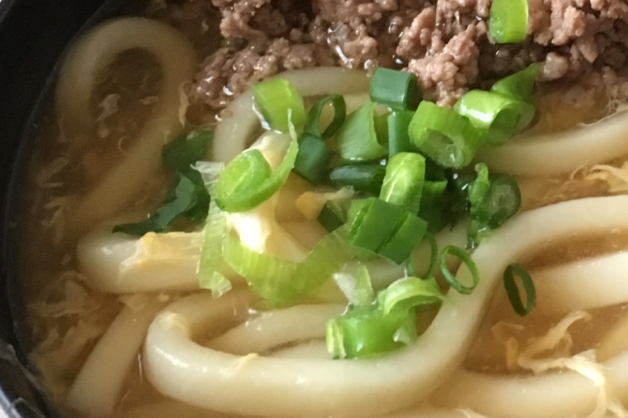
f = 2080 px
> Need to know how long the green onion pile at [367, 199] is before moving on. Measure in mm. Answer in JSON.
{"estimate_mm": 63}
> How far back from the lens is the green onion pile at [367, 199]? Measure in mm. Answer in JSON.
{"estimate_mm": 303}
